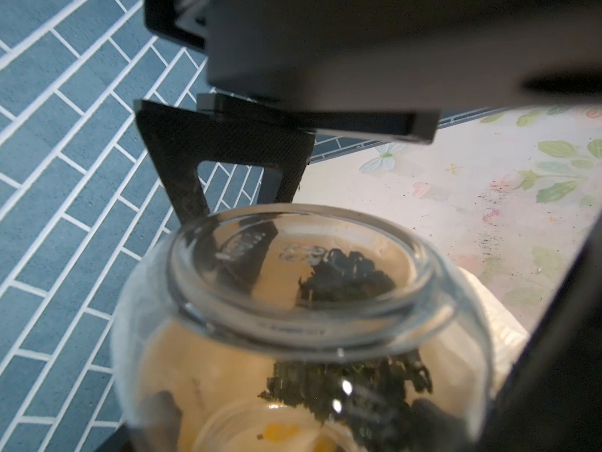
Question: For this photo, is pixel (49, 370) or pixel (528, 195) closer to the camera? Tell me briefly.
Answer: Should be pixel (49, 370).

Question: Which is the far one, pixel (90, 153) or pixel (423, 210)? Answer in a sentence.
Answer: Pixel (423, 210), it's more distant.

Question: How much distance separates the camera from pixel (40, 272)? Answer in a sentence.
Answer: The camera is 29.3 cm from pixel (40, 272).

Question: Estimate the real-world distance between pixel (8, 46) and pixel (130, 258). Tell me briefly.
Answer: Straight line: 27.1 cm.

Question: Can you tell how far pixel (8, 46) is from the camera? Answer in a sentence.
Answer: Its depth is about 29.6 cm.

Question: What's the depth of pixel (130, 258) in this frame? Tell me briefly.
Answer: Roughly 37.9 cm.

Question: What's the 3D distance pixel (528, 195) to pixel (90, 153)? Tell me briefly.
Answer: About 66.9 cm apart.

